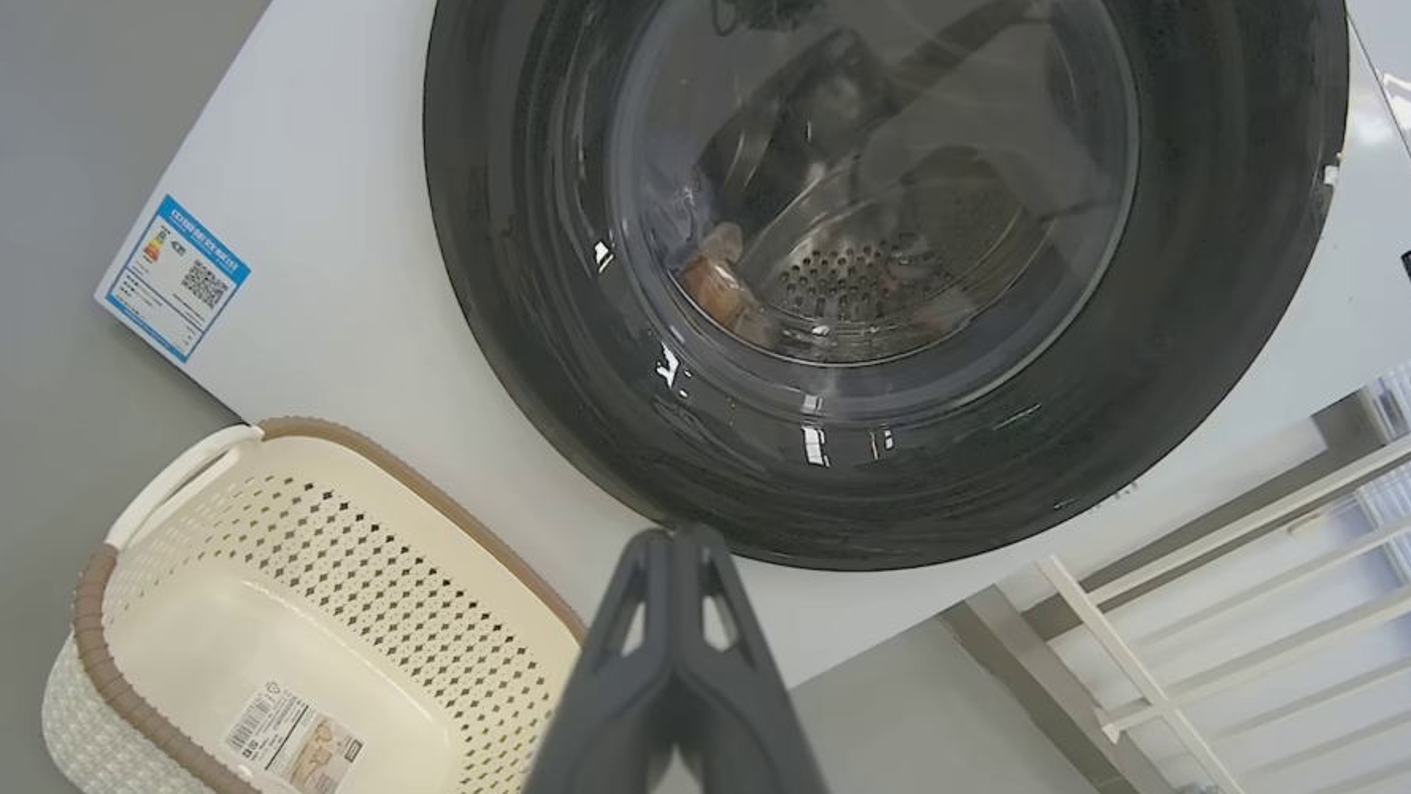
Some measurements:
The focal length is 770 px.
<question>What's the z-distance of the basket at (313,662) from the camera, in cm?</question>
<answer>Around 49.6 cm.</answer>
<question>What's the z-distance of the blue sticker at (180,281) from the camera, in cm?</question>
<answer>Around 48.2 cm.</answer>
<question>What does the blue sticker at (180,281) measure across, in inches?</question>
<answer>Probably around 2.5 in.</answer>
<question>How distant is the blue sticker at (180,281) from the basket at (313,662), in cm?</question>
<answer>It's about 26.0 cm.</answer>
